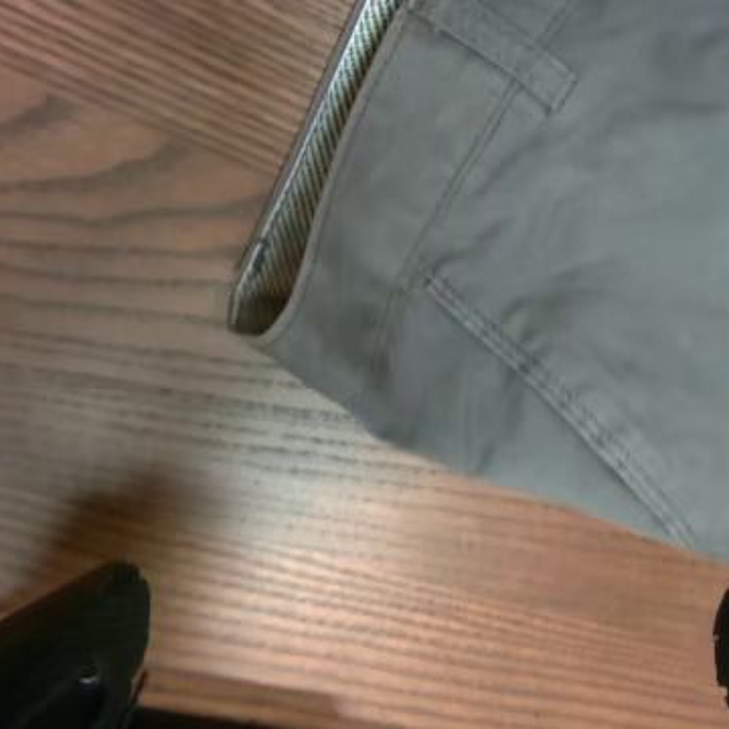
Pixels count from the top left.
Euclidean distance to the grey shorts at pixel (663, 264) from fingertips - 6.2 inches.
